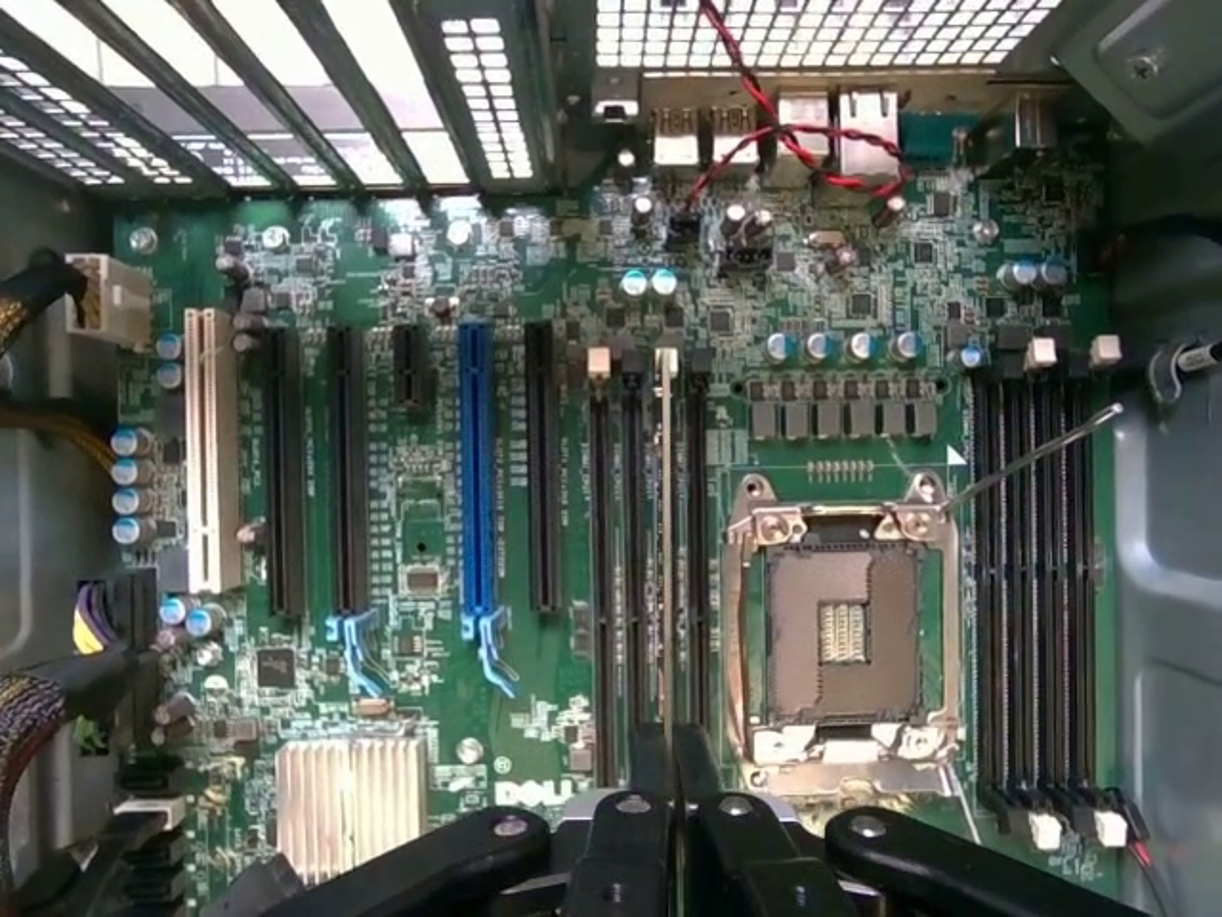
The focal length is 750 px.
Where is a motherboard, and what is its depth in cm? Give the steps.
Pixel: (499, 486)
Edges: (117, 537), (1112, 523)
Span in the image = sqrt((1112 - 117)^2 + (537 - 523)^2) = 995 px
Real span: about 31.7 cm
Depth = focal length * real span / span in the image = 750 * 31.7 / 995 = 23.9 cm
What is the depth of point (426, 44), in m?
0.15
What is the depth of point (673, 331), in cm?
24.3
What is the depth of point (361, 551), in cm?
23.8
